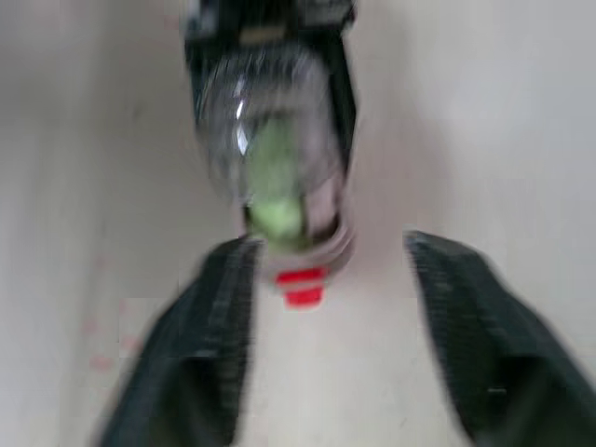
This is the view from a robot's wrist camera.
**Question:** Give the depth of the point at (x=222, y=289) relative to the camera. Measure in cm. Round it. Leave out the unit.
**Answer:** 7

**Question:** Give the depth of the point at (x=484, y=400) relative to the camera. Measure in cm. Round it. Leave out the unit.
**Answer:** 7

**Question:** Give the depth of the point at (x=453, y=280) relative to the camera. Measure in cm. Round it. Leave out the unit.
**Answer:** 8

**Question:** Give the depth of the point at (x=423, y=259) relative to the camera. Measure in cm. Round it. Leave out the unit.
**Answer:** 9

**Question:** Give the depth of the point at (x=303, y=209) relative to the camera. Measure in cm. Round it. Leave out the unit.
**Answer:** 13

**Question:** Give the depth of the point at (x=493, y=379) relative to the camera. Measure in cm. Round it. Leave out the unit.
**Answer:** 6

